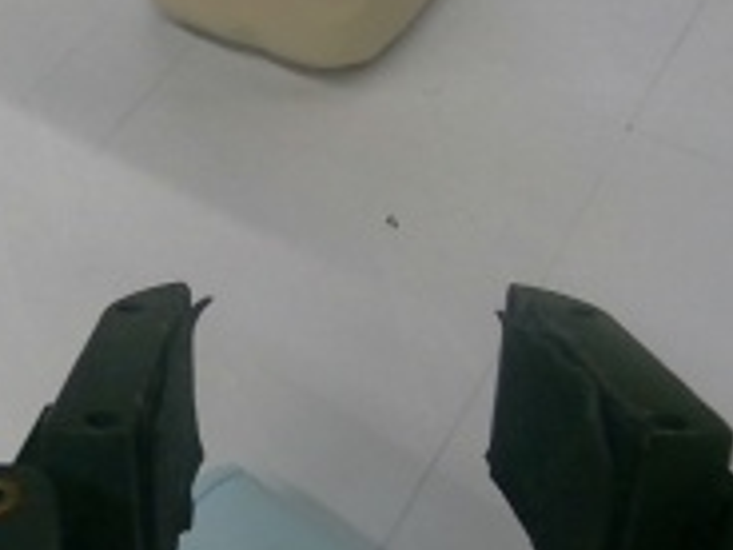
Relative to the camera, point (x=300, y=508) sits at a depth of 18 centimetres.
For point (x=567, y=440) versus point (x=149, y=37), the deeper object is point (x=149, y=37).
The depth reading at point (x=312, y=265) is 21 centimetres.
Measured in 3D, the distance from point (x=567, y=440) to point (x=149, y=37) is 20 centimetres.
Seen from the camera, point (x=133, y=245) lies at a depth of 21 centimetres.
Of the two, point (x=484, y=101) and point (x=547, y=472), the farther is point (x=484, y=101).
